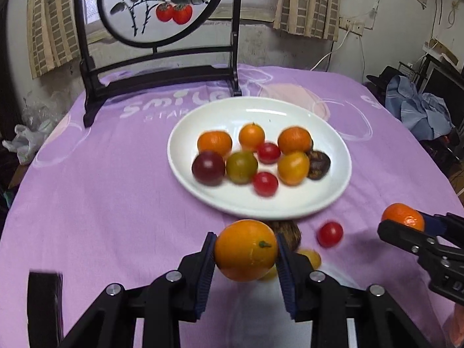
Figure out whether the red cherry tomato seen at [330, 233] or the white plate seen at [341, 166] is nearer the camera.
The red cherry tomato

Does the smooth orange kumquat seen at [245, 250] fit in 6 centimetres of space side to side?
Yes

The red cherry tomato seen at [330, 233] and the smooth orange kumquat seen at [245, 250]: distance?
13.4 centimetres

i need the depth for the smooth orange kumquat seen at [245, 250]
9.6 centimetres

